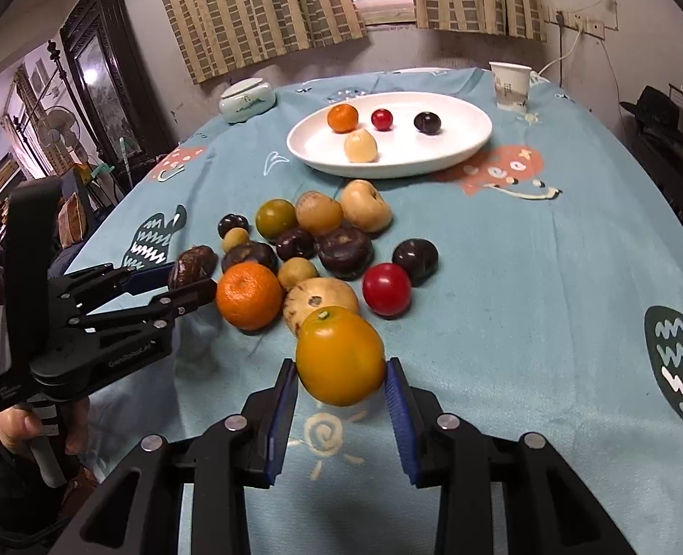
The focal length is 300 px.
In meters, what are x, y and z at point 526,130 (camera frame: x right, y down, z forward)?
(0.254, -0.208, 0.311)

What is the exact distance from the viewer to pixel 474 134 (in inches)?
11.80

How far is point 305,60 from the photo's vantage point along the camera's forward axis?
3.344 feet

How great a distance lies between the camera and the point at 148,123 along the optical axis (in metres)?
1.24

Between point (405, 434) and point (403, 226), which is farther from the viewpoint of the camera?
point (403, 226)

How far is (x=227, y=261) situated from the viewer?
232 millimetres

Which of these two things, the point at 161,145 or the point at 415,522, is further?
the point at 161,145

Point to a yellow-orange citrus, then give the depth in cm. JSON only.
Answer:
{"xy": [340, 358], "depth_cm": 10.2}

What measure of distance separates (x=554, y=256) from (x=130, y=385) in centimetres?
35.6

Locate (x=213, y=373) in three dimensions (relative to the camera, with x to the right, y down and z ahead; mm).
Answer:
(-90, 66, 184)

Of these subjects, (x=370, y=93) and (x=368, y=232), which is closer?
(x=368, y=232)

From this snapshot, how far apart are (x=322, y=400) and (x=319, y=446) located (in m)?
0.05

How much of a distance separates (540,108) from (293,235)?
46.3 centimetres

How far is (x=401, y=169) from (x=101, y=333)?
0.855 ft

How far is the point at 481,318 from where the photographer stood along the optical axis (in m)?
0.17

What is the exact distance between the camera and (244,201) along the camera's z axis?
326mm

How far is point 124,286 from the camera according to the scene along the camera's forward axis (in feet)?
0.58

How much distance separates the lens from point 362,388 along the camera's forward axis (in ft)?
0.34
